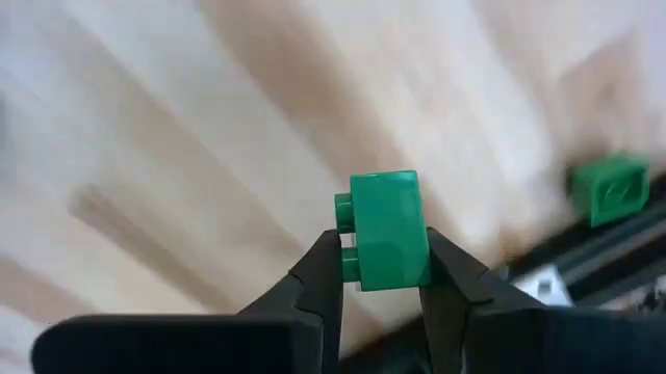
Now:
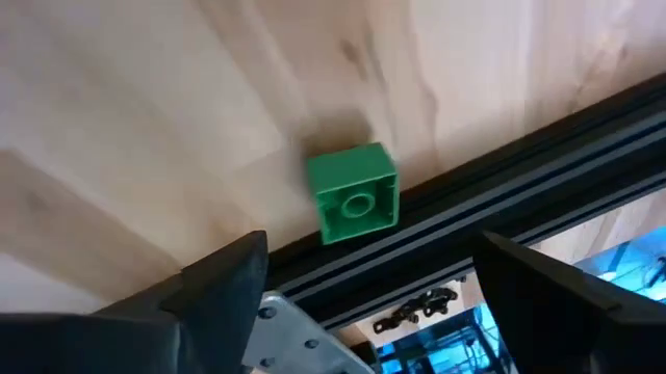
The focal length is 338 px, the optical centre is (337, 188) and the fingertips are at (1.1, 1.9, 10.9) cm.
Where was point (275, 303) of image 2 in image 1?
[552, 278]
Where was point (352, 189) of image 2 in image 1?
[612, 182]
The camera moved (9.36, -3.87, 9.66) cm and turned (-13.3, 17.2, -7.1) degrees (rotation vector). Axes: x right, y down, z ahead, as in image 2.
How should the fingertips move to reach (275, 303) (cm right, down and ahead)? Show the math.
Same point in image 1: (552, 278)
Lens distortion: small
With the camera's turn undone = (552, 278) rotated by (13.3, -17.2, 7.1) degrees = (418, 207)
Shift in x = 418 - 275 = 143 px
Pixels from centre = 418 - 337 = 81 px
Depth = (focal length × move right - pixels from centre × move ahead) / shift = (338 × 9.36 - 81 × 9.66) / 143 = (3163.68 - 782.46) / 143 = 2381.22 / 143 = 16.7 cm
Right of the camera = (x - centre x) × depth / focal length = (275 - 337) × 16.7 / 338 = -3.1 cm
Down from the camera = (y - centre y) × depth / focal length = (303 - 188) × 16.7 / 338 = 5.7 cm
From the fingertips = (right, down, depth) - fingertips = (-3.1, 5.7, 16.7) - (1.1, 1.9, 10.9) = (-4.2, 3.8, 5.8) cm
Between the fingers? no
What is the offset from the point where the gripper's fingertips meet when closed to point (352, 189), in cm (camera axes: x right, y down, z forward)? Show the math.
Same point in image 1: (612, 182)
Lens distortion: small
With the camera's turn undone = (612, 182) rotated by (13.3, -17.2, 7.1) degrees = (480, 133)
Shift in x = 480 - 352 = 128 px
Pixels from centre = 480 - 337 = 143 px
Depth = (focal length × move right - pixels from centre × move ahead) / shift = (338 × 9.36 - 143 × 9.66) / 128 = (3163.68 - 1381.38) / 128 = 1782.3 / 128 = 13.9 cm
Right of the camera = (x - centre x) × depth / focal length = (352 - 337) × 13.9 / 338 = 0.6 cm
Down from the camera = (y - centre y) × depth / focal length = (189 - 188) × 13.9 / 338 = 0.0 cm
From the fingertips = (right, down, depth) - fingertips = (0.6, 0.0, 13.9) - (1.1, 1.9, 10.9) = (-0.5, -1.9, 3.0) cm
Between the fingers? no
